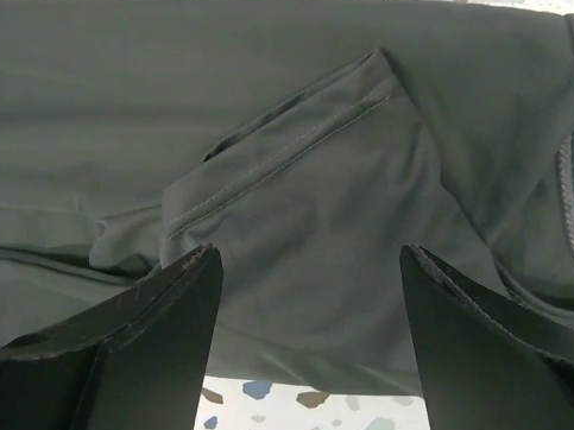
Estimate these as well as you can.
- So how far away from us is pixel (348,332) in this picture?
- About 21.9 centimeters.
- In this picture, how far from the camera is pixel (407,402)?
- I'd estimate 24.9 centimeters.
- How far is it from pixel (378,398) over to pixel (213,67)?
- About 19.2 centimeters apart.
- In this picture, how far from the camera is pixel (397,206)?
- About 21.5 centimeters.
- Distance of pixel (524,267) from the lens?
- Close to 21.3 centimeters.
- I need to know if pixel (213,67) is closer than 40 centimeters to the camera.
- Yes.
